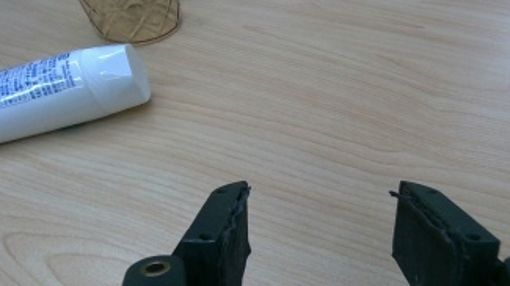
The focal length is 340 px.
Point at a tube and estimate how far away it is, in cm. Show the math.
Location: (72, 87)
Edge pixels: (40, 60), (57, 127)
Apparent size = √((57 − 40)² + (127 − 60)²) = 69 px
True size ≈ 3.7 cm
Depth = focal length × true size ÷ apparent size = 340 × 3.7 ÷ 69 = 18.2 cm
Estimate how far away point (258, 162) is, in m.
0.195
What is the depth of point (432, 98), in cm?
23.1
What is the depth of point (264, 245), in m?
0.164
